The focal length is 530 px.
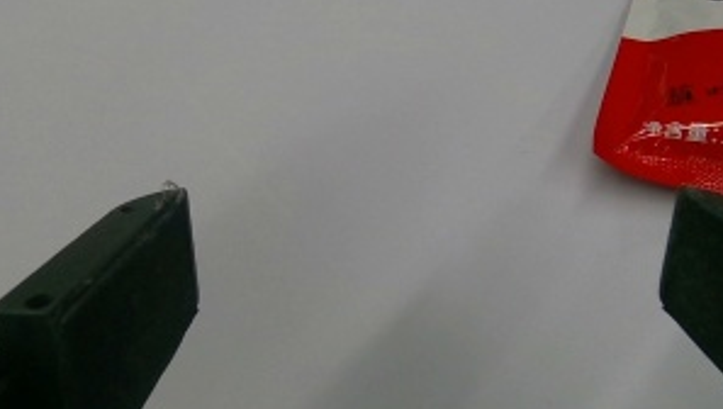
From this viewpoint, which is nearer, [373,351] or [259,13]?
[373,351]

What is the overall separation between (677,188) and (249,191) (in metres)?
0.141

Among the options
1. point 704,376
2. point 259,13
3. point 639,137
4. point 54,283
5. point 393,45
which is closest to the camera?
point 54,283

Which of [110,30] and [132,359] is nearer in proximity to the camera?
[132,359]

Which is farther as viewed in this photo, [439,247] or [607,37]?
[607,37]

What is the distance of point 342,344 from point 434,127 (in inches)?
3.30

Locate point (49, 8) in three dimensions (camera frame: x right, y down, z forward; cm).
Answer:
(-16.5, -10.4, 27.7)

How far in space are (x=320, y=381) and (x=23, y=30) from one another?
0.246 metres

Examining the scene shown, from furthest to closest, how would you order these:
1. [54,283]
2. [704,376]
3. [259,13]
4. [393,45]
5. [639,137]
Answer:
[259,13] → [393,45] → [639,137] → [704,376] → [54,283]

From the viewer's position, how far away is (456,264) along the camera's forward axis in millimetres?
162

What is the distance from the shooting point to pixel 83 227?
19.4 centimetres

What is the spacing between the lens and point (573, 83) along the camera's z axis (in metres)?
0.191

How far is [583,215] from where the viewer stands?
163 millimetres

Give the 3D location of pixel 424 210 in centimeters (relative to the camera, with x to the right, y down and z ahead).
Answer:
(2.1, 0.2, 17.3)

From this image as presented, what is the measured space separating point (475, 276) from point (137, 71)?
0.577ft

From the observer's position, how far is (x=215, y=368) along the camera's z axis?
0.517 ft

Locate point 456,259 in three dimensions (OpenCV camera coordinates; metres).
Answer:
(0.029, 0.017, 0.163)

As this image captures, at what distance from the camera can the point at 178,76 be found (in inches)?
9.07

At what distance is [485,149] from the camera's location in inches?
7.17

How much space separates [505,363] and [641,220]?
0.062m

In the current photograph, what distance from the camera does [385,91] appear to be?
0.205 meters

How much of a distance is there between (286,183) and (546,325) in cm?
9.8

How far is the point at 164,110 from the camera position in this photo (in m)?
0.220
